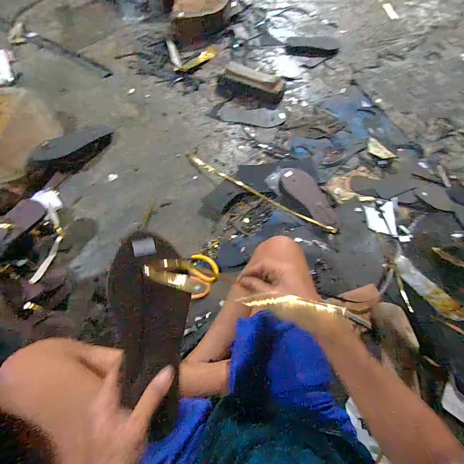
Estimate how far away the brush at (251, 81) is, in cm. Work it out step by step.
Edges: (218, 75), (282, 97)
True size across the line of sight ≈ 25.1 cm
Size in pixels = √((282 - 218)² + (97 - 75)²) = 68 px
Focal length ≈ 250 px
Distance = focal length × true size / size in pixels = 250 × 25.1 / 68 = 92.3 cm
